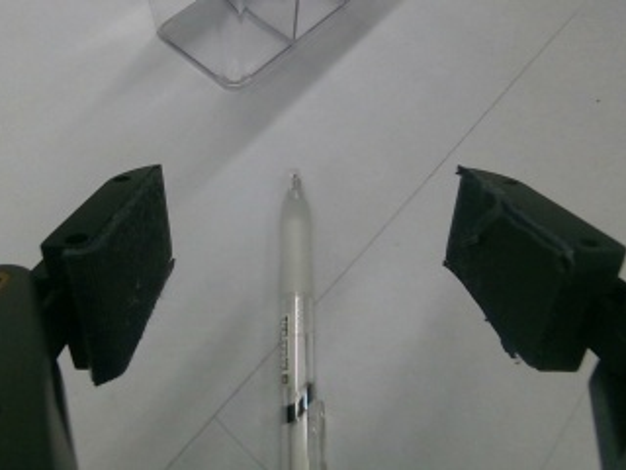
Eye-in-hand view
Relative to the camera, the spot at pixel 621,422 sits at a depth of 7 centimeters.
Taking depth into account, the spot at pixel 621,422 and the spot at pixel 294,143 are 15 centimeters apart.
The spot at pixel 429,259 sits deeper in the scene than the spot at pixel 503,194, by 8 centimeters.
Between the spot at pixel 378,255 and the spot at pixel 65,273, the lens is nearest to the spot at pixel 65,273.
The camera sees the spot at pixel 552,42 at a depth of 23 centimeters.
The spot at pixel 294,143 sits 19 centimeters from the camera.
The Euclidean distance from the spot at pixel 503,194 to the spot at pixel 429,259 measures 8 centimeters.
